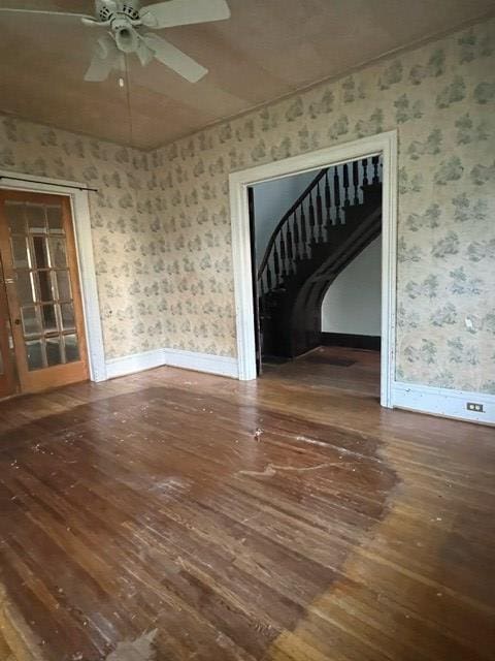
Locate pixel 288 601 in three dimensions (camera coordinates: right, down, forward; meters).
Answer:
(0.16, 1.03, 1.41)

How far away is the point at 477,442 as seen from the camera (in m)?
2.58

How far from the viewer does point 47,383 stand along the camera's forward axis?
4.25 meters

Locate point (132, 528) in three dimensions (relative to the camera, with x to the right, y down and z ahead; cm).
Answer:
(-58, 100, 187)

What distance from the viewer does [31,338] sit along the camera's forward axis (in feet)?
13.4

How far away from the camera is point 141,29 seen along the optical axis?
2178 mm

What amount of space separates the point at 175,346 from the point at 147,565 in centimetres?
356

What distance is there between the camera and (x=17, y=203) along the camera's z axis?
154 inches

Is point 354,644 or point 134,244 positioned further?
point 134,244

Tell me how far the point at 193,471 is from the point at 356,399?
1830 millimetres

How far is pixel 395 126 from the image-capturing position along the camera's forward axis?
115 inches

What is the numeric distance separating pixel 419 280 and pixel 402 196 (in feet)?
2.24

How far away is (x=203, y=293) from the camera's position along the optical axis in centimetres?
458

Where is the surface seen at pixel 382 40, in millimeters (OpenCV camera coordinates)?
(967, -2078, 2652)

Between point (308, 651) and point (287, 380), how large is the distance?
3.09 meters

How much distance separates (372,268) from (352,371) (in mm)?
1819

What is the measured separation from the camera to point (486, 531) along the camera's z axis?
5.71 ft

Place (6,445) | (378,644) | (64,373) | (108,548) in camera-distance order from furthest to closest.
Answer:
(64,373) → (6,445) → (108,548) → (378,644)

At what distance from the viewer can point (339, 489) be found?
6.94 feet

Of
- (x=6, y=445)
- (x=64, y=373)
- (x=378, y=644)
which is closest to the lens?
(x=378, y=644)

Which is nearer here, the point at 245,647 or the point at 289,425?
the point at 245,647

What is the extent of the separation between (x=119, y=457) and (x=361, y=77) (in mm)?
3506

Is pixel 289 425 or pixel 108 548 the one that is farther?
pixel 289 425
